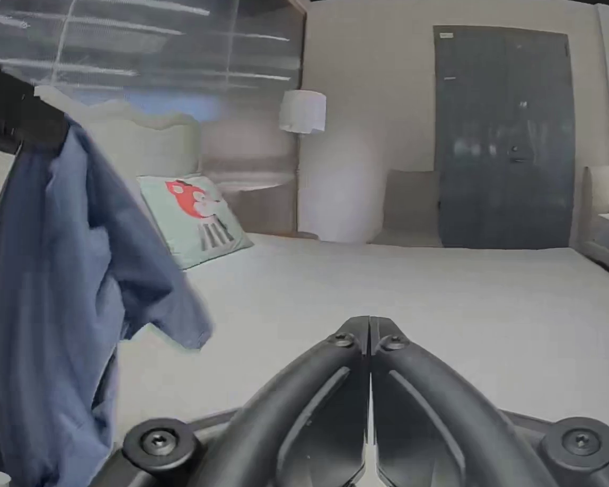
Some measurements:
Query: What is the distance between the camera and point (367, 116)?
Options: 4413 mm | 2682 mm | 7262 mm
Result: 2682 mm
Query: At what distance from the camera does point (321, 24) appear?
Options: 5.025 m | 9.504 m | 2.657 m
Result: 2.657 m
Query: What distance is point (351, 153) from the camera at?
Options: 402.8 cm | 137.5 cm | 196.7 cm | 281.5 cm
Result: 281.5 cm
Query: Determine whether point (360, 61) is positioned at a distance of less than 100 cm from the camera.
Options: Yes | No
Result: No
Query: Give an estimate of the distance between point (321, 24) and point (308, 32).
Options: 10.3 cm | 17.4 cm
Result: 17.4 cm
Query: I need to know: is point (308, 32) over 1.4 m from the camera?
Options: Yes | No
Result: Yes
